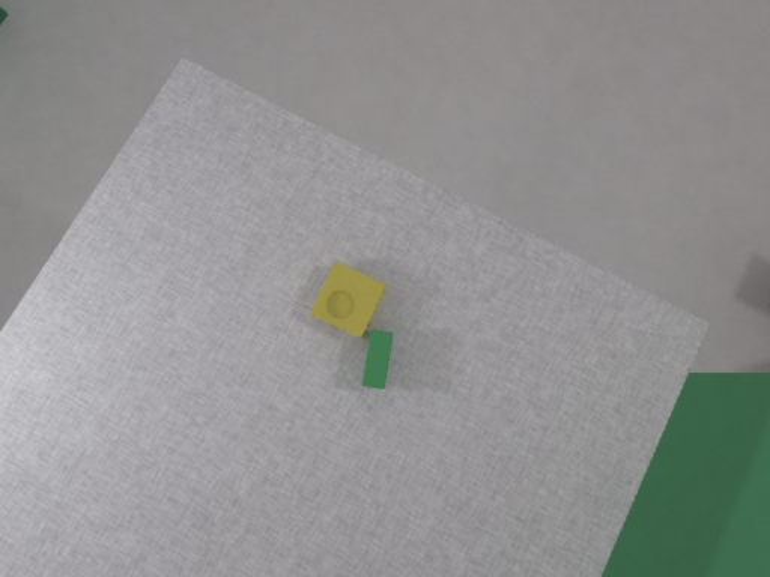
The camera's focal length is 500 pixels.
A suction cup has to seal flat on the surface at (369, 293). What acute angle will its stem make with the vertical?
0°
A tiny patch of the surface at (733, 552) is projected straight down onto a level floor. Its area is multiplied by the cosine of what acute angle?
90°
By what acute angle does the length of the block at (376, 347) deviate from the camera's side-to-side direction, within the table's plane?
81°
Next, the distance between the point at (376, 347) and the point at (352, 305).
0.062 m
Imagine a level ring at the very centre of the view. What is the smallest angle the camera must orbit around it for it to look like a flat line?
80°
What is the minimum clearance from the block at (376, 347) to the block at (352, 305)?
0.007 m
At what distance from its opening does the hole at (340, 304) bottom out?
0.006 m
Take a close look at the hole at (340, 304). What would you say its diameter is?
0.035 m
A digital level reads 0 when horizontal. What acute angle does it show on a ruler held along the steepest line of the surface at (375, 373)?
0°
